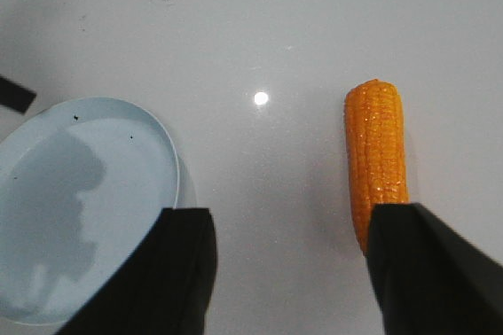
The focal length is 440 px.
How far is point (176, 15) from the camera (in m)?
0.457
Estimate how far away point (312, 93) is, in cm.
38.7
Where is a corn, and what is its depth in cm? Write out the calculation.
Position in the image: (373, 105)
Edges: (349, 167), (405, 164)
Size in pixels = √((405 − 349)² + (167 − 164)²) = 56 px
True size ≈ 3.9 cm
Depth = focal length × true size ÷ size in pixels = 440 × 3.9 ÷ 56 = 30.6 cm
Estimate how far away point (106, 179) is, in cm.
37.9
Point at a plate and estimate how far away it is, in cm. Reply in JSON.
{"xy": [90, 169], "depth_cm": 38.6}
